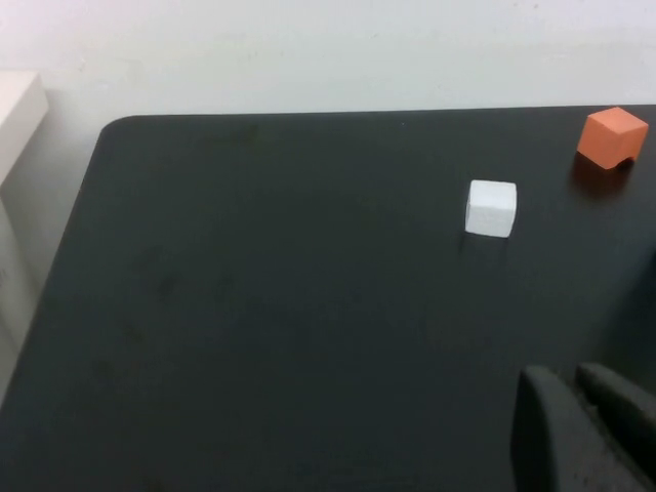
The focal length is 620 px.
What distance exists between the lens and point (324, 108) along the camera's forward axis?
25.05 inches

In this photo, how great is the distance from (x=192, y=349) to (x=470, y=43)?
0.406 metres

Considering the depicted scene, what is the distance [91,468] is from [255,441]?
0.279 feet

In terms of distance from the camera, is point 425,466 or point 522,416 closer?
point 522,416

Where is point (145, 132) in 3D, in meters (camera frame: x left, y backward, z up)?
(0.176, -0.595, 0.114)

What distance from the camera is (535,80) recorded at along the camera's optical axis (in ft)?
2.097

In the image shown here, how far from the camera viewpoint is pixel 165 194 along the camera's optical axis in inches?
20.43

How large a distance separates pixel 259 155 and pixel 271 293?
18.4cm

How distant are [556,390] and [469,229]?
396 mm

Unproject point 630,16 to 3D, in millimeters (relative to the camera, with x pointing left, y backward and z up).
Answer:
(-289, -603, 226)

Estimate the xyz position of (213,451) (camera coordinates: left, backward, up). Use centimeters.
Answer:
(6.2, -33.6, -10.7)

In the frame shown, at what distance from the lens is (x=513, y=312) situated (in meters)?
0.421

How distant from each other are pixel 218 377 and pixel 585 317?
9.58 inches

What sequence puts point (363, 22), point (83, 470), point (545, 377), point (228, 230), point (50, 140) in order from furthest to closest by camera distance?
point (50, 140), point (363, 22), point (228, 230), point (83, 470), point (545, 377)

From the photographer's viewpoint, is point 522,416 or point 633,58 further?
point 633,58

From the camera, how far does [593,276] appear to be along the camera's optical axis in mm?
451

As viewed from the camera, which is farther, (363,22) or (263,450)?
(363,22)

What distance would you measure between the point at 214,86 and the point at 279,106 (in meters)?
0.066

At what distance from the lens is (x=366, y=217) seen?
0.500m

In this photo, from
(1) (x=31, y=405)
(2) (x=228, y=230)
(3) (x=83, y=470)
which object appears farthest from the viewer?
(2) (x=228, y=230)

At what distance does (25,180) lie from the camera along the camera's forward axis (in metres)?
0.660

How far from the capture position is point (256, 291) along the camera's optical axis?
17.00 inches

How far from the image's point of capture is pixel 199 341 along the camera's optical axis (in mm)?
396
